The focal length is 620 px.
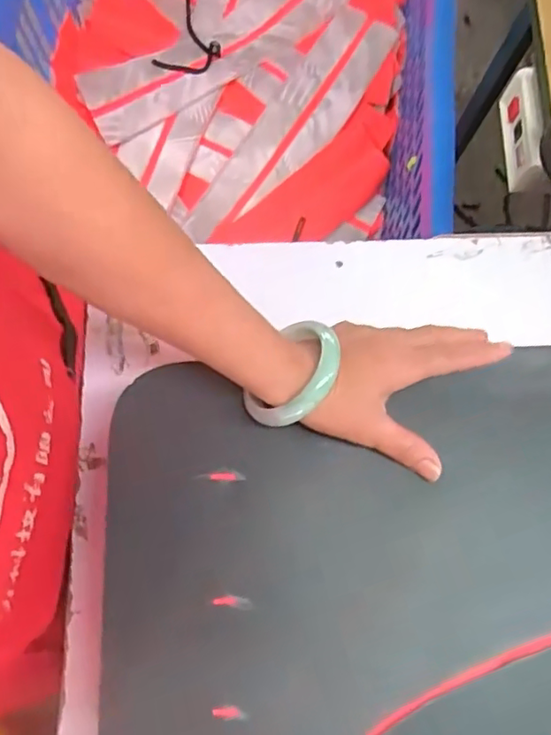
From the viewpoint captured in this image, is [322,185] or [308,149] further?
[322,185]

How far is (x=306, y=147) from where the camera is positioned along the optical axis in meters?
1.066

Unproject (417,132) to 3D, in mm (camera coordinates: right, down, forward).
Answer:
(207, -342, 902)

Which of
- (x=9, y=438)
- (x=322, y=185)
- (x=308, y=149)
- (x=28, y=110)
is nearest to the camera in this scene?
(x=28, y=110)

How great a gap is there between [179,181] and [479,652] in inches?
36.71

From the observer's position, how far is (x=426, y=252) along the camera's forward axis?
1.755ft

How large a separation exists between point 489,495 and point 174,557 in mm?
212

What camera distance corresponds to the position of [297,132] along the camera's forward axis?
108.9cm

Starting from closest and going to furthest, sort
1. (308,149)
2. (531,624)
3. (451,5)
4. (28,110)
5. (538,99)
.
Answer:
(28,110)
(531,624)
(538,99)
(451,5)
(308,149)

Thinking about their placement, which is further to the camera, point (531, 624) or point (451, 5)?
point (451, 5)

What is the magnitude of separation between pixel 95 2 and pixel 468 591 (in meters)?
1.164

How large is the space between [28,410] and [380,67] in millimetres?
993

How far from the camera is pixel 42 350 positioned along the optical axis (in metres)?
0.375

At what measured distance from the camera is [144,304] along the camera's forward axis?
0.322 meters

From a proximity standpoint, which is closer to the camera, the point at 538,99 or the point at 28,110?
the point at 28,110

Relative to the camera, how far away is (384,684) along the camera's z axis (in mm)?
378

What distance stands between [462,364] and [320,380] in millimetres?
100

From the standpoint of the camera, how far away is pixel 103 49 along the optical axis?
3.827ft

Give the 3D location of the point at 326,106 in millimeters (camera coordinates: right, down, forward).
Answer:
(92, -468, 1112)

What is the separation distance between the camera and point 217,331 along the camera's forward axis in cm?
34.6

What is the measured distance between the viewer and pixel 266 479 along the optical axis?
0.414 m

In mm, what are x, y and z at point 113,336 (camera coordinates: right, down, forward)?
(-135, -26, 515)

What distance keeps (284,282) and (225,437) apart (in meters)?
0.176
